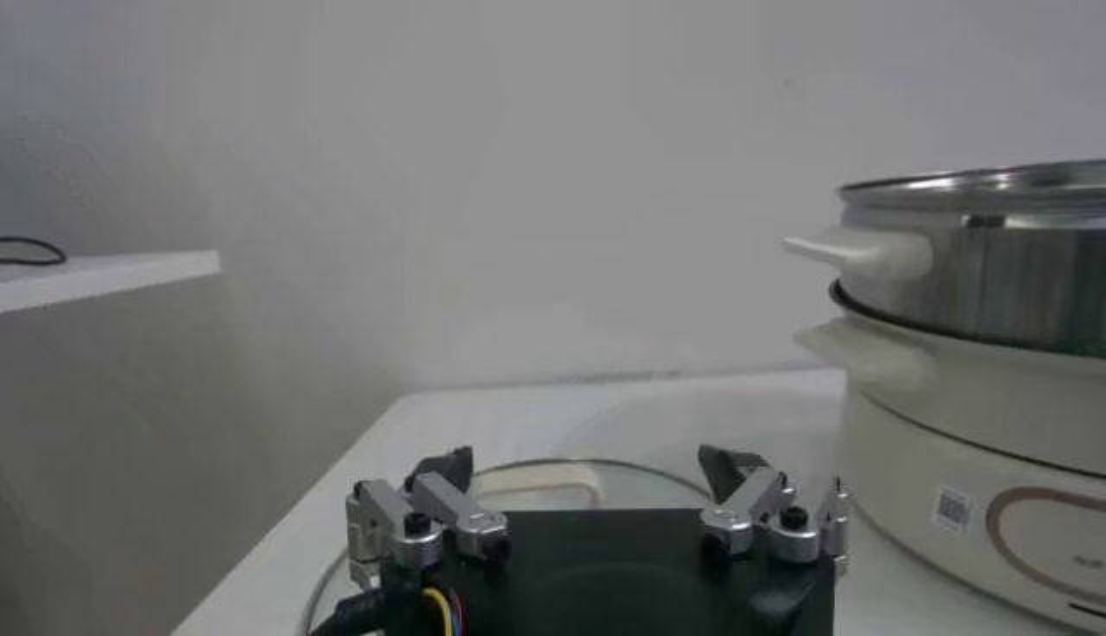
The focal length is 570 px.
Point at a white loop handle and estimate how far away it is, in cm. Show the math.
Pixel: (885, 254)
Endpoints: (783, 246), (933, 259)
Apparent size = sqrt((933 - 783)^2 + (259 - 246)^2) = 151 px
Physical size ≈ 8.6 cm
Depth = focal length * physical size / apparent size = 570 * 8.6 / 151 = 32.5 cm
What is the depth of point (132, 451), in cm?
78.8
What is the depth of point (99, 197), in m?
0.699
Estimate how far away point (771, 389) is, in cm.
62.7
